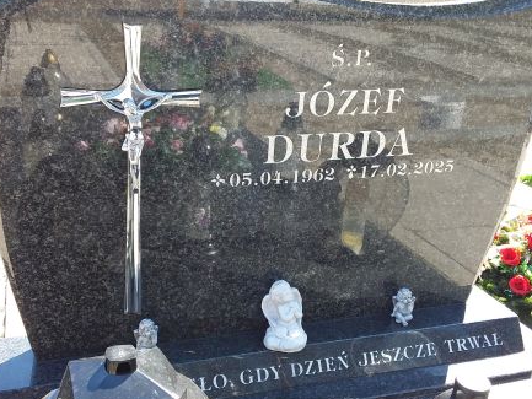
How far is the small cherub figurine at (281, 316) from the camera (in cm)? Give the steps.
Edges: (282, 279), (286, 353)
Physical size ≈ 14.8 cm
Size in the image = √((286 - 282)² + (353 - 279)²) = 74 px
Focal length ≈ 640 px
Depth = focal length · physical size / size in the image = 640 · 14.8 / 74 = 128.0 cm
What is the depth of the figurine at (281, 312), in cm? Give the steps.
Edges: (282, 279), (286, 353)
Physical size ≈ 14.8 cm
Size in the image = √((286 - 282)² + (353 - 279)²) = 74 px
Depth = focal length · physical size / size in the image = 640 · 14.8 / 74 = 128.0 cm
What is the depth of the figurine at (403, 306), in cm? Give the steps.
Edges: (406, 287), (400, 325)
Physical size ≈ 8.5 cm
Size in the image = √((406 - 400)² + (325 - 287)²) = 38 px
Depth = focal length · physical size / size in the image = 640 · 8.5 / 38 = 143.2 cm
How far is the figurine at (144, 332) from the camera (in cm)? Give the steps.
Edges: (146, 318), (146, 349)
Physical size ≈ 6.0 cm
Size in the image = 349 - 318 = 31 px
Depth = focal length · physical size / size in the image = 640 · 6.0 / 31 = 123.9 cm
